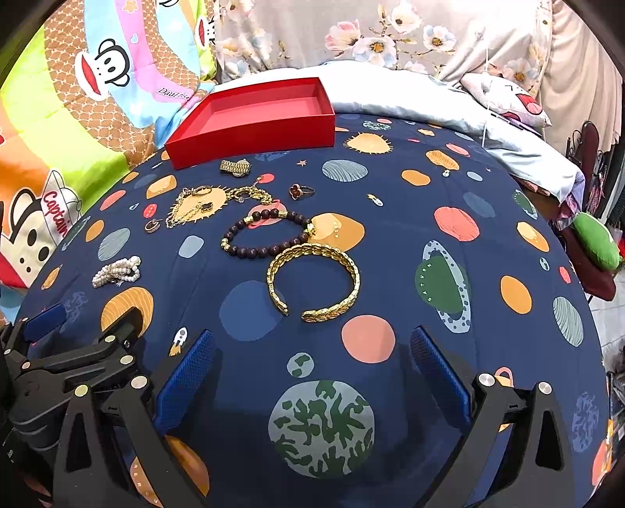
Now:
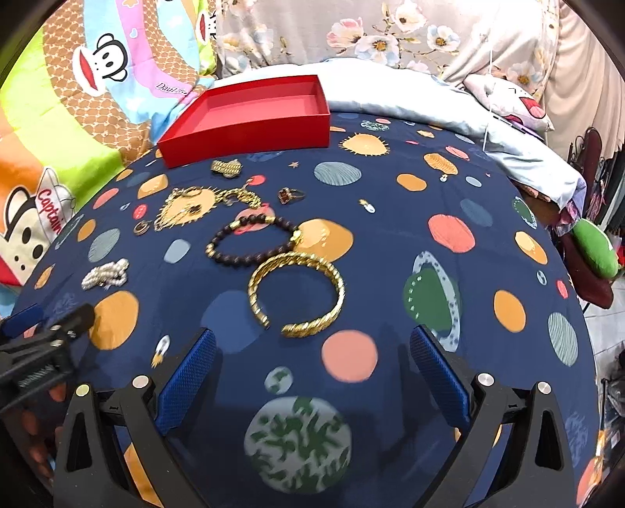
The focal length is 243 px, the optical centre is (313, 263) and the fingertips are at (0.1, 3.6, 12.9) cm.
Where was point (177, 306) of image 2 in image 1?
[194, 299]
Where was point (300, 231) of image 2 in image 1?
[313, 224]
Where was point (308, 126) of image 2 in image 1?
[313, 126]
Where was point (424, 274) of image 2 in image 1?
[433, 261]
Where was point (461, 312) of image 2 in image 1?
[470, 295]
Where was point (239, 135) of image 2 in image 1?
[245, 136]
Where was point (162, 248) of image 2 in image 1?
[175, 244]
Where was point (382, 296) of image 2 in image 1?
[395, 281]
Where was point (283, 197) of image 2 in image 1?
[294, 193]
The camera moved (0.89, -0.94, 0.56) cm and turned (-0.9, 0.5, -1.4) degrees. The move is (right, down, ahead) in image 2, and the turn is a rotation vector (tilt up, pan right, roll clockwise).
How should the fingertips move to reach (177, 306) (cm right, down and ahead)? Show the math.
Same point in image 1: (194, 299)
Lens distortion: too large to triangulate
Depth by eye: about 14.3 cm
Right of the camera: about -9.2 cm
Down from the camera: about 2.9 cm
Offset = (right, down, depth) - fingertips = (-9.2, 2.9, 14.3) - (0.1, 3.6, 12.9) = (-9.3, -0.7, 1.4) cm
Would the fingertips close on that exact spot? no
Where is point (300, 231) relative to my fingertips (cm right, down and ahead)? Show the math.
Same point in image 1: (313, 224)
Lens distortion: small
Corrected for the turn = (313, 224) rotated by (0.9, -0.5, 1.4) degrees = (312, 220)
Shift in x = 312 - 300 = 12 px
Pixels from centre = 312 - 313 = -1 px
Depth = (focal length * move right - pixels from centre * move ahead) / shift = (243 * 0.89 - (-1) * 0.56) / 12 = (216.27 - (-0.56)) / 12 = 216.83 / 12 = 18.1 cm
Right of the camera = (x - centre x) * depth / focal length = (300 - 313) * 18.1 / 243 = -1.0 cm
Down from the camera = (y - centre y) * depth / focal length = (231 - 263) * 18.1 / 243 = -2.4 cm
Offset = (right, down, depth) - fingertips = (-1.0, -2.4, 18.1) - (0.1, 3.6, 12.9) = (-1.1, -6.0, 5.2) cm
Would the fingertips close on that exact spot? no
